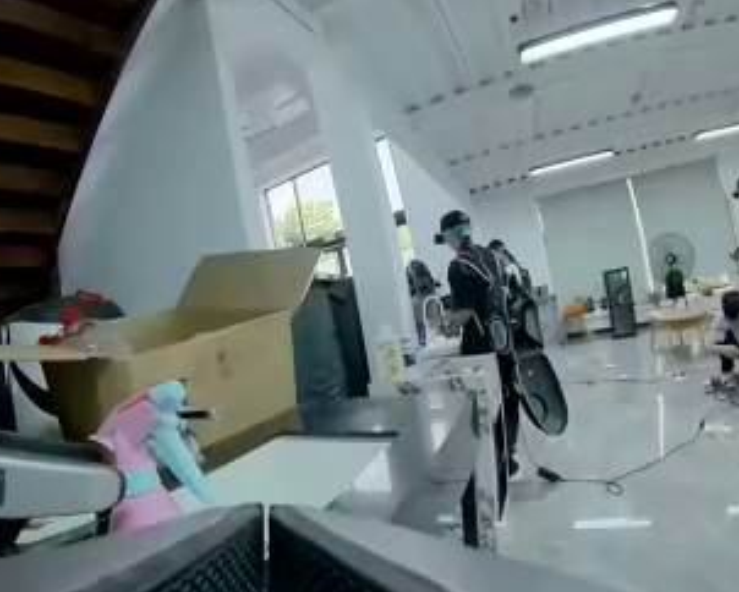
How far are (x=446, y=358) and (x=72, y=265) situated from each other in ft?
6.897

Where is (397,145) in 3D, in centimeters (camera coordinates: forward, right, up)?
(308.3, 26.9, 126.8)

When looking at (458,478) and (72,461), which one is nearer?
(72,461)

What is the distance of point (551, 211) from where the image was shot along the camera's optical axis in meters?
4.666

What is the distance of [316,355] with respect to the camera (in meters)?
1.727

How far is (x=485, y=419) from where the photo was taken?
125.6cm

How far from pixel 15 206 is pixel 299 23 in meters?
1.781

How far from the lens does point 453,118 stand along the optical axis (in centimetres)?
323.4

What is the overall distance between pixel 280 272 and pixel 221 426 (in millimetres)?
509

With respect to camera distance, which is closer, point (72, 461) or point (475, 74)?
point (72, 461)

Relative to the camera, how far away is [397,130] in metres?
3.067

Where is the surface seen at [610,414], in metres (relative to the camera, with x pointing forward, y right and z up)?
(2.494, 1.766, -0.813)

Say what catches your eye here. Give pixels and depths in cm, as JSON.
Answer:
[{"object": "bottle", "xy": [135, 468], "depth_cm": 18.4}]

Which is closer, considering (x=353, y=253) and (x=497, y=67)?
(x=353, y=253)

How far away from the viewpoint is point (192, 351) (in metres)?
0.705

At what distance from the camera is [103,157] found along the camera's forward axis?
1.523 meters

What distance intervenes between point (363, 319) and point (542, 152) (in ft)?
12.003

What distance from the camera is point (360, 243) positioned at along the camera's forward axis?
1971 mm
